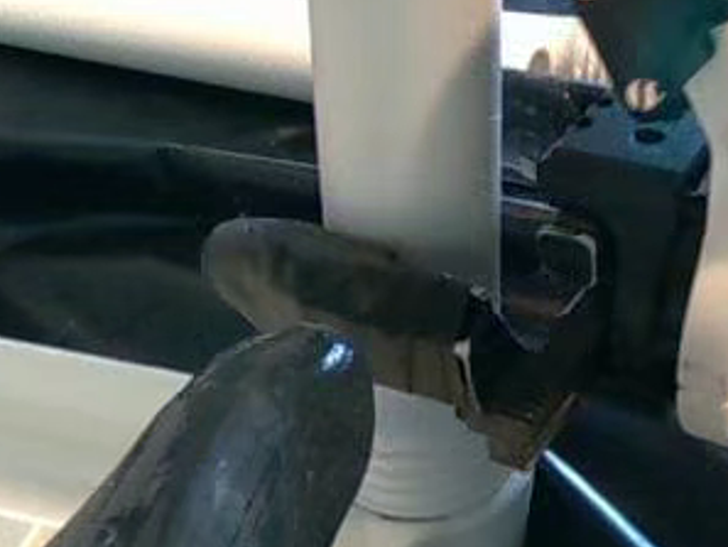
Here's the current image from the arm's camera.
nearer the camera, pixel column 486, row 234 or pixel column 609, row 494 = Pixel column 486, row 234.
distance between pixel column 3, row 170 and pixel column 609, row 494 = 245 mm.
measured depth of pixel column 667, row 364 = 193 mm.
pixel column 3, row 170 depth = 382 mm.
